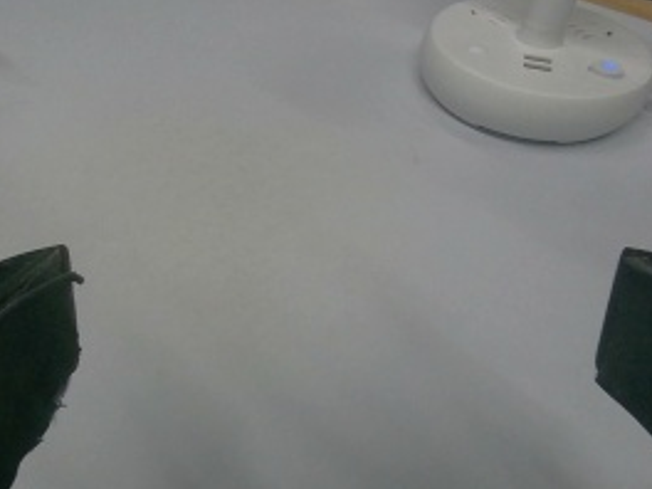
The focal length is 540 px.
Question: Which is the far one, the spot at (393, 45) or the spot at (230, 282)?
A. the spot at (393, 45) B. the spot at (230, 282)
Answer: A. the spot at (393, 45)

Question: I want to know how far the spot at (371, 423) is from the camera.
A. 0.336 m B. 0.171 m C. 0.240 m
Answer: B. 0.171 m

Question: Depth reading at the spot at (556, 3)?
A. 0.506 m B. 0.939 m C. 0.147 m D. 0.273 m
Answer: D. 0.273 m

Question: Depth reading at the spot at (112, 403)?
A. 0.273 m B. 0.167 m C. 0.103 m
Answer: B. 0.167 m

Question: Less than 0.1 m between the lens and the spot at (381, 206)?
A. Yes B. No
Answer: B. No

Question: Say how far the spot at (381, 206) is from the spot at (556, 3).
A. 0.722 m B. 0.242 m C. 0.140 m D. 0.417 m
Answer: C. 0.140 m

